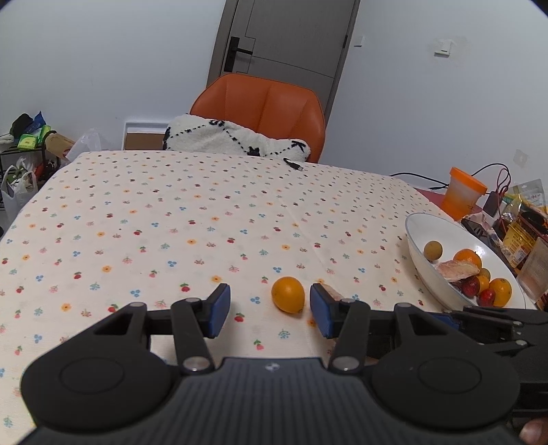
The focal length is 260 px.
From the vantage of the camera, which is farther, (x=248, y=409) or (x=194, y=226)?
(x=194, y=226)

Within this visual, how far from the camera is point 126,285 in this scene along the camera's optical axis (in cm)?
16.3

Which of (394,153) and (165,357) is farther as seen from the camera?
(394,153)

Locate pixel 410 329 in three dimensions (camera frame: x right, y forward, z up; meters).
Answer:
(0.047, 0.072, -0.034)

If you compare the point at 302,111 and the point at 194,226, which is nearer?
the point at 194,226

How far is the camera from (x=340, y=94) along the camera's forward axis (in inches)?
62.15

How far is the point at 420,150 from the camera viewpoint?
3.355 feet

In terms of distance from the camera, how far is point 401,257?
11.13 inches

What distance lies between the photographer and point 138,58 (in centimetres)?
111.8

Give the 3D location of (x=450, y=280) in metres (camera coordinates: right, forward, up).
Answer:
(0.191, 0.221, -0.056)

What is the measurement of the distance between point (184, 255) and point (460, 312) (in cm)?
23.1

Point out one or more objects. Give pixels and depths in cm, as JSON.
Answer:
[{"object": "orange chair", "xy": [263, 110], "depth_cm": 86.7}, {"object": "small orange", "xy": [288, 294], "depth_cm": 17.3}, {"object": "plate", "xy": [421, 233], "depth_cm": 30.0}, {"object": "orange cup", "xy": [462, 197], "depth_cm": 44.4}, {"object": "USB plug", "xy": [294, 165], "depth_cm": 46.1}]

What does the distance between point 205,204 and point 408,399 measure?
0.273 metres

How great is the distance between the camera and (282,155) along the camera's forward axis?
0.787 metres

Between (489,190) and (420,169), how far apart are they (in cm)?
38.5

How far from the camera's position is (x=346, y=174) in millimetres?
507

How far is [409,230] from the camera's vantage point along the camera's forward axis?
0.883 feet

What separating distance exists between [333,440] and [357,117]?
166.2cm
